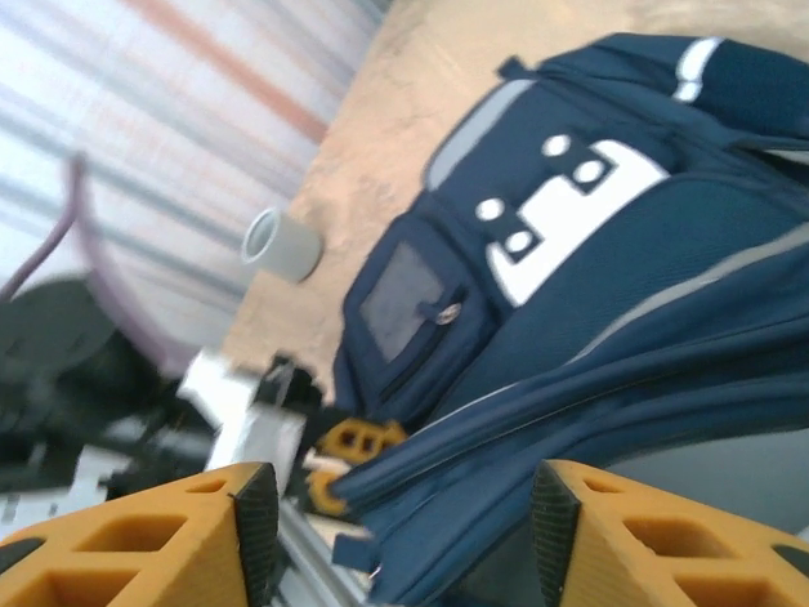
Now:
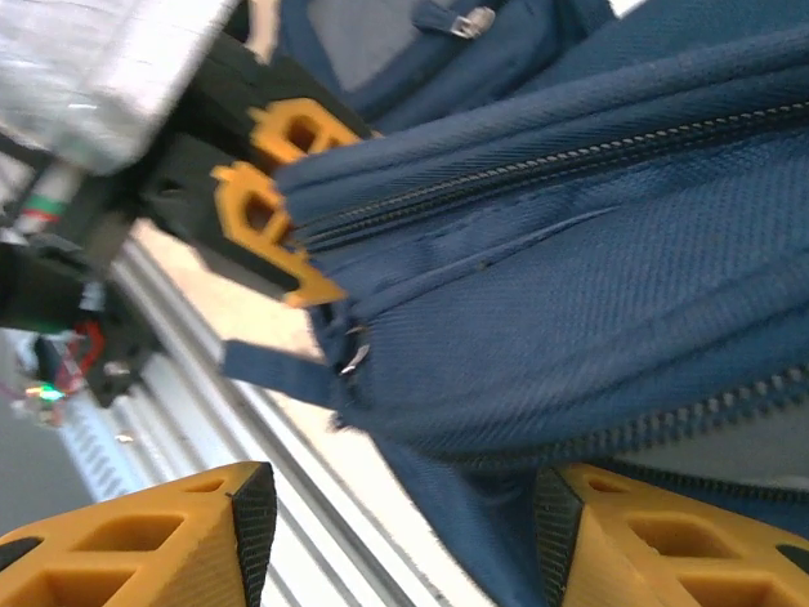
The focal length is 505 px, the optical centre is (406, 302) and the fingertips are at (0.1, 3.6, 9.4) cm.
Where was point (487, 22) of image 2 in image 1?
[453, 312]
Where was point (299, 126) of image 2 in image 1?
[346, 434]
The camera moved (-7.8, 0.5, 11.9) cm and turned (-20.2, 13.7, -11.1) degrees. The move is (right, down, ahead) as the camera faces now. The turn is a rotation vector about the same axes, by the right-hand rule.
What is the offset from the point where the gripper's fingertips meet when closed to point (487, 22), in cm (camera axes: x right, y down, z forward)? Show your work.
Match in image 1: (453, 312)
Lens distortion: small
With the camera's turn undone = (453, 312) rotated by (20.2, -13.7, 11.1) degrees = (346, 125)
Parallax in x = 346 - 487 = -141 px
Pixels from centre = 346 - 406 = -60 px
Depth = (focal length * move right - pixels from centre * move ahead) / parallax = (505 * (-7.8) - (-60) * 11.9) / (-141) = (-3939 - (-714)) / (-141) = -3225 / (-141) = 22.9 cm
Right of the camera = (x - centre x) * depth / focal length = (487 - 406) * 22.9 / 505 = 3.7 cm
Down from the camera = (y - centre y) * depth / focal length = (22 - 302) * 22.9 / 505 = -12.7 cm
Offset = (right, down, depth) - fingertips = (3.7, -12.7, 22.9) - (0.1, 3.6, 9.4) = (3.6, -16.3, 13.5) cm
If I closed now, would that point be between the fingertips? no
